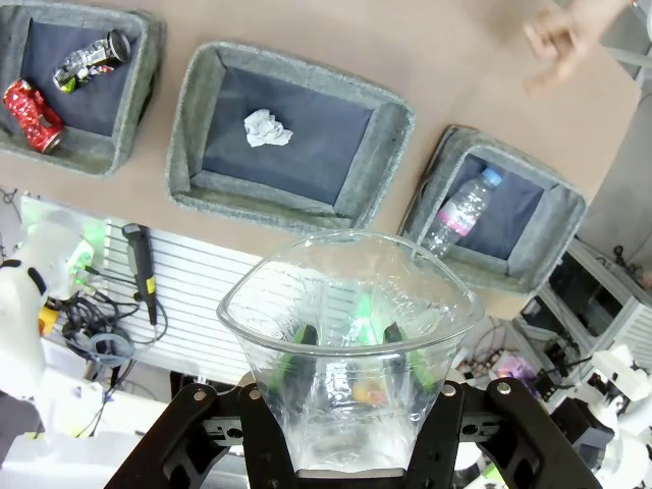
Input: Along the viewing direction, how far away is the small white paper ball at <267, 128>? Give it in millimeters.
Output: 474 millimeters.
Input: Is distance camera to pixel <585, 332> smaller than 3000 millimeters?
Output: Yep.
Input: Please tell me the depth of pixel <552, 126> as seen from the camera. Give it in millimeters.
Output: 535 millimeters.
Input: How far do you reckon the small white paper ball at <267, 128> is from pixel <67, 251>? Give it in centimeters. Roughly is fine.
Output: 51 centimeters.
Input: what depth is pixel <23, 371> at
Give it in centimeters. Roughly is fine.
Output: 40 centimeters.
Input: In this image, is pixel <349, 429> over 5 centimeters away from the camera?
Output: Yep.
